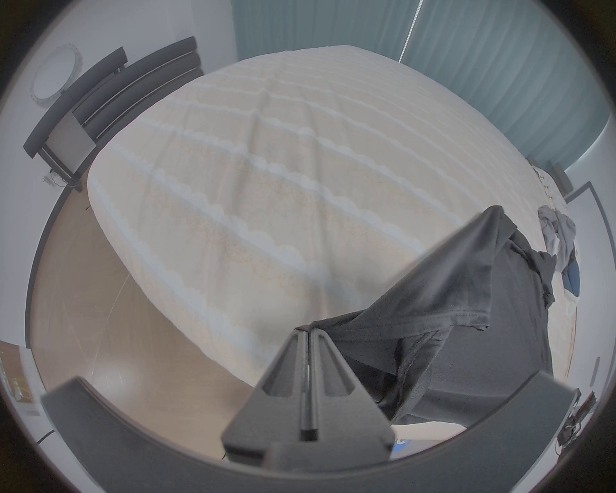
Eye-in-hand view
Report the depth value at the spot at pixel (245, 180). ~15.8 centimeters
I want to know how far the spot at pixel (349, 258) is from the camera. ~14.3 centimeters
I'm trying to figure out if the spot at pixel (451, 211) or the spot at pixel (187, 279) is closer to the camera. Which? the spot at pixel (187, 279)
how about the spot at pixel (166, 320), is it farther than 6 centimeters from the camera
Answer yes or no. yes
What's the distance from my viewpoint to the spot at pixel (340, 252)? ~14.4 centimeters
